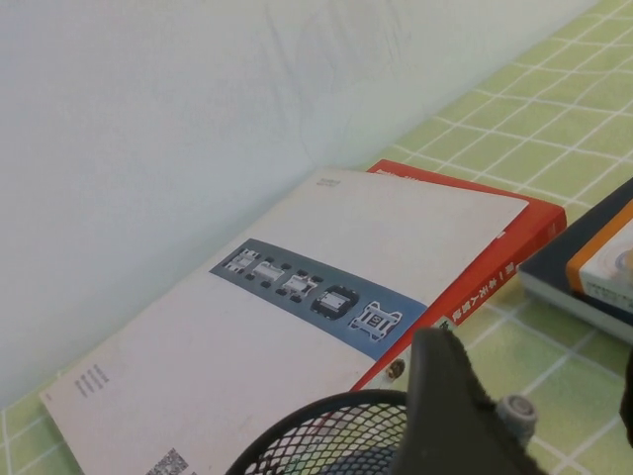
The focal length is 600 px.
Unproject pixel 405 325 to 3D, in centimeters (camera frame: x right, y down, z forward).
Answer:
(5.1, 4.3, 32.4)

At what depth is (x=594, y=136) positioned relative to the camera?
42.3cm

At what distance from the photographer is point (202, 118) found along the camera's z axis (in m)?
0.467

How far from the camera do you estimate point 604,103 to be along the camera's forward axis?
0.450 metres

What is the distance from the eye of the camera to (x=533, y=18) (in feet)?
1.921

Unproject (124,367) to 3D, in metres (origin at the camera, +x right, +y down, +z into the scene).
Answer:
(-0.127, 0.084, 0.412)

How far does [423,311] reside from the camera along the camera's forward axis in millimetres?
328

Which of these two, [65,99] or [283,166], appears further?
[283,166]

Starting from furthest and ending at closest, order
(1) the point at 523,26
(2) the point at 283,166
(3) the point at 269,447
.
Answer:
1. (1) the point at 523,26
2. (2) the point at 283,166
3. (3) the point at 269,447

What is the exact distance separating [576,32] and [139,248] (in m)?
0.445

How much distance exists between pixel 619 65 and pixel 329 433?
430mm

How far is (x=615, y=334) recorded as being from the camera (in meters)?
0.282

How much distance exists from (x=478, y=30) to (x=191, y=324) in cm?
37.7

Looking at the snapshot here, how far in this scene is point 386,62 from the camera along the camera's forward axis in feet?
1.730

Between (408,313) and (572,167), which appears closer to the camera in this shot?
(408,313)

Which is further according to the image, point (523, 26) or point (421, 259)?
point (523, 26)

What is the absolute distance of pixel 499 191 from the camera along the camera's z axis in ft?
1.283

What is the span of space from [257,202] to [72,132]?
0.159 metres

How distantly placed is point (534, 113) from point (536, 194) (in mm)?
115

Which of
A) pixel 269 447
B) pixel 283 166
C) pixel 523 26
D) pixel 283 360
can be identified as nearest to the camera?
pixel 269 447

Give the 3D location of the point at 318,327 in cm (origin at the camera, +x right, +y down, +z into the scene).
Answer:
(0.5, 4.8, 35.3)

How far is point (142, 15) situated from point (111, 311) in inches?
9.05

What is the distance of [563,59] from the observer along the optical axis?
0.535 metres
